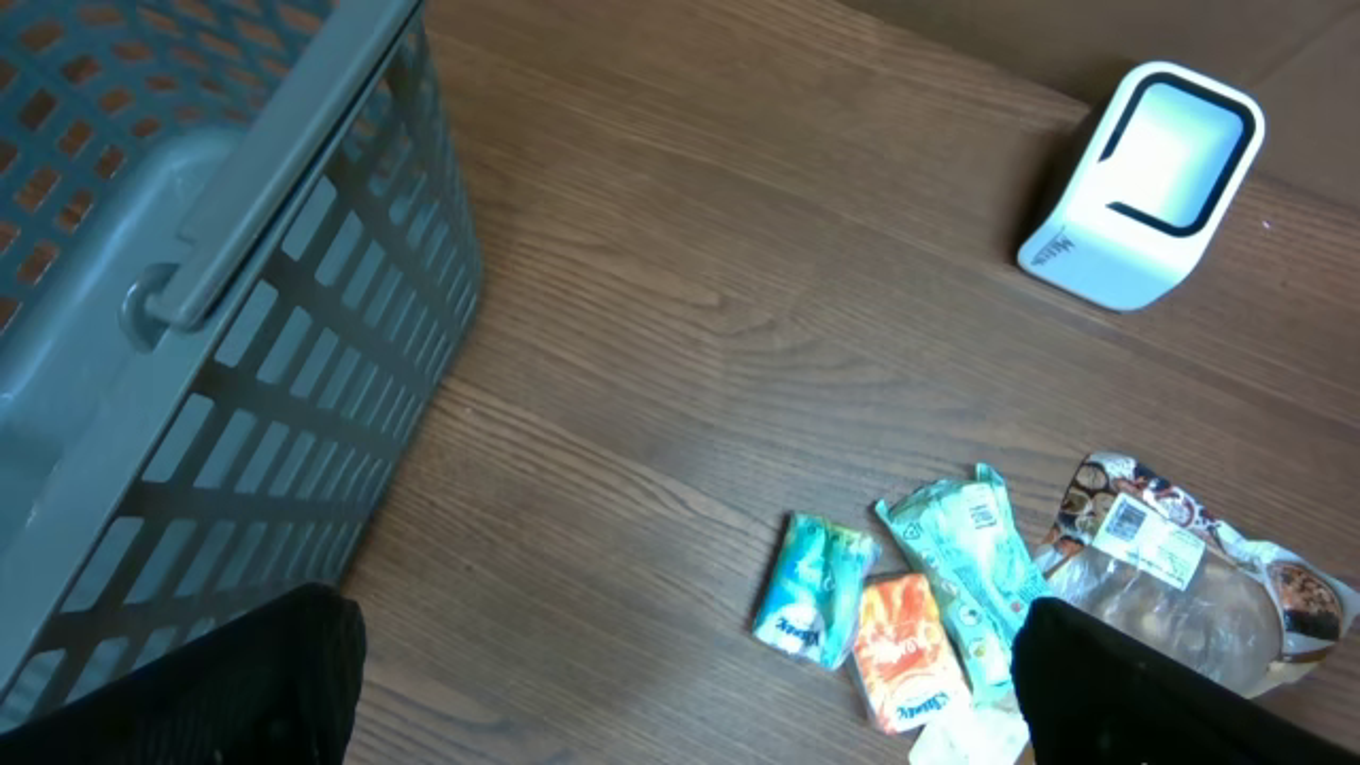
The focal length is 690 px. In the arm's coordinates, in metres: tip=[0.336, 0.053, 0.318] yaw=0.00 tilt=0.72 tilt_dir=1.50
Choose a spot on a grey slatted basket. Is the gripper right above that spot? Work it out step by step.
Grey slatted basket: pixel (243, 264)
Where the gripper would land: (642, 583)
Gap right in the picture ≈ -0.100 m
Gap up in the picture ≈ 0.076 m
Picture right, in the arm's axes = (cos(yaw), sin(yaw)) = (cos(0.00), sin(0.00)) = (1.000, 0.000)
Picture up, in the arm's axes = (-sin(yaw), cos(yaw)) = (0.000, 1.000)
Move = gap right × picture right + gap up × picture up = -0.100 × (1.000, 0.000) + 0.076 × (0.000, 1.000) = (-0.100, 0.076) m
New position = tip + move = (0.336, 0.053) + (-0.100, 0.076) = (0.236, 0.129) m
Length of the move = √((-0.100)² + 0.076²) = 0.126 m
Lined up (within 0.02 m)? 0.126 ≥ 0.02, so no
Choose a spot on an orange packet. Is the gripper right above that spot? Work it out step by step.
Orange packet: pixel (914, 683)
Where the gripper would land: (642, 583)
Gap right in the picture ≈ 0.149 m
Gap up in the picture ≈ -0.051 m
Picture right, in the arm's axes = (cos(yaw), sin(yaw)) = (cos(0.00), sin(0.00)) = (1.000, 0.000)
Picture up, in the arm's axes = (-sin(yaw), cos(yaw)) = (0.000, 1.000)
Move = gap right × picture right + gap up × picture up = 0.149 × (1.000, 0.000) + (-0.051) × (0.000, 1.000) = (0.149, -0.051) m
New position = tip + move = (0.336, 0.053) + (0.149, -0.051) = (0.485, 0.002) m
Length of the move = √(0.149² + (-0.051)²) = 0.157 m
Lined up (within 0.02 m)? 0.157 ≥ 0.02, so no
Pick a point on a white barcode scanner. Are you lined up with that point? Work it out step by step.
White barcode scanner: pixel (1116, 245)
Where the gripper would land: (642, 583)
Gap right in the picture ≈ 0.279 m
Gap up in the picture ≈ 0.198 m
Picture right, in the arm's axes = (cos(yaw), sin(yaw)) = (cos(0.00), sin(0.00)) = (1.000, 0.000)
Picture up, in the arm's axes = (-sin(yaw), cos(yaw)) = (0.000, 1.000)
Move = gap right × picture right + gap up × picture up = 0.279 × (1.000, 0.000) + 0.198 × (0.000, 1.000) = (0.279, 0.198) m
New position = tip + move = (0.336, 0.053) + (0.279, 0.198) = (0.615, 0.251) m
Length of the move = √(0.279² + 0.198²) = 0.342 m
Lined up (within 0.02 m)? 0.342 ≥ 0.02, so no
